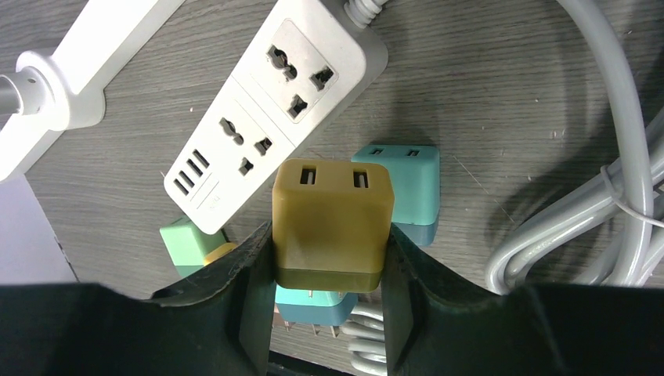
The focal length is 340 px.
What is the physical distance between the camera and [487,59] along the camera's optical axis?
0.145m

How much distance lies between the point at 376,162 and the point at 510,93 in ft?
0.215

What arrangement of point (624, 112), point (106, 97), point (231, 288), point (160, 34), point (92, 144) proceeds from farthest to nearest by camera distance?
1. point (92, 144)
2. point (106, 97)
3. point (160, 34)
4. point (624, 112)
5. point (231, 288)

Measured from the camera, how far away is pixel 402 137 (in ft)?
0.573

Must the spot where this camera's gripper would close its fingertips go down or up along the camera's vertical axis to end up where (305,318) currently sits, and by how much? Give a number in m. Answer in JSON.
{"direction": "down", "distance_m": 0.050}

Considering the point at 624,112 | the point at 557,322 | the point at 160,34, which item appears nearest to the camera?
the point at 557,322

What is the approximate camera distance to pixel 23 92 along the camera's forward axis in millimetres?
225

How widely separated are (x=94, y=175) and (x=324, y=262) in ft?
0.947

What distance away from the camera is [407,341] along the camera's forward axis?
88mm

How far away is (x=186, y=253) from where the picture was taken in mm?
250

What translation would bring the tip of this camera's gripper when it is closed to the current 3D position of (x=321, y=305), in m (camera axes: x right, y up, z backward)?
(-0.003, -0.040, -0.021)

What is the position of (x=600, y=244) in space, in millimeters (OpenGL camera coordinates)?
(126, -26, -157)

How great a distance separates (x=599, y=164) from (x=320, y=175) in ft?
0.402

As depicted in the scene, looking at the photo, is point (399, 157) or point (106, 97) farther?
point (106, 97)

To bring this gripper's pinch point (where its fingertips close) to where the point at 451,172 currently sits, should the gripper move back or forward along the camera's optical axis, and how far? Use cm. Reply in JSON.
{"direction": "forward", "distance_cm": 2.2}

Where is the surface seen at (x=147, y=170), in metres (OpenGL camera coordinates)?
(-0.148, 0.016, -0.271)

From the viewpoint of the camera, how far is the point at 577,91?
0.137 m

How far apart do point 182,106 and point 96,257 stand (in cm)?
25.2

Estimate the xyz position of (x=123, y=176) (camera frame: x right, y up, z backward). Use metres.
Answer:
(-0.179, 0.012, -0.288)

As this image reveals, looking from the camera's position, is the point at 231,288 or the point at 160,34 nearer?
the point at 231,288

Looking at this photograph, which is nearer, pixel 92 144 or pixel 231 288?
pixel 231 288

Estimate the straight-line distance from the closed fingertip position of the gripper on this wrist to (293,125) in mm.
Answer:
53

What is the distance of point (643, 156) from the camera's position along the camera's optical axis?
0.360 feet

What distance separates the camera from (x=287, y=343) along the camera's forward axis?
291 millimetres

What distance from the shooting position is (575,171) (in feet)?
0.488

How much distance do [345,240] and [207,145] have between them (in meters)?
0.116

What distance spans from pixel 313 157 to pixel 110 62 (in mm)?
149
